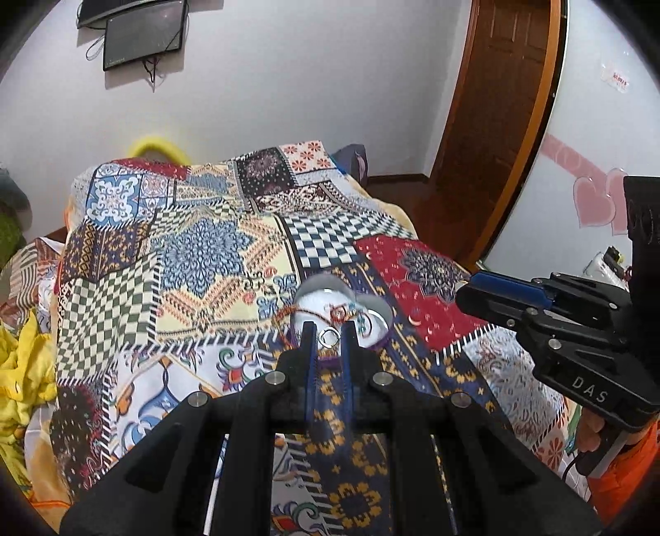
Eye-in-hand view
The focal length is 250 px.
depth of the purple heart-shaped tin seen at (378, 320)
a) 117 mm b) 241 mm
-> b) 241 mm
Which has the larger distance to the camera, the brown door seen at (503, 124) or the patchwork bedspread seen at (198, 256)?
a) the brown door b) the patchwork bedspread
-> a) the brown door
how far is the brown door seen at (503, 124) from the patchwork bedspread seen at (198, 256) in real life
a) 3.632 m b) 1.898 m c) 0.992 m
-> b) 1.898 m
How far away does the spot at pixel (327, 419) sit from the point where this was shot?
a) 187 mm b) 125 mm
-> a) 187 mm
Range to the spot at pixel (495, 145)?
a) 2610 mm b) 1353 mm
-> b) 1353 mm
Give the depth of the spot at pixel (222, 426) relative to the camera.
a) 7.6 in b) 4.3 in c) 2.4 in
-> c) 2.4 in
